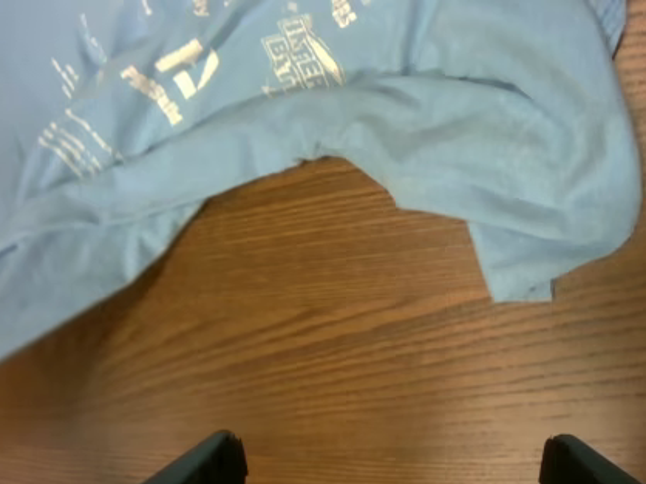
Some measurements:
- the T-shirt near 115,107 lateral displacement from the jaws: Left 9 inches.
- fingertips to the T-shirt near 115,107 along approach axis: 14 inches.
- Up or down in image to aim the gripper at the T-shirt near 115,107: Up.
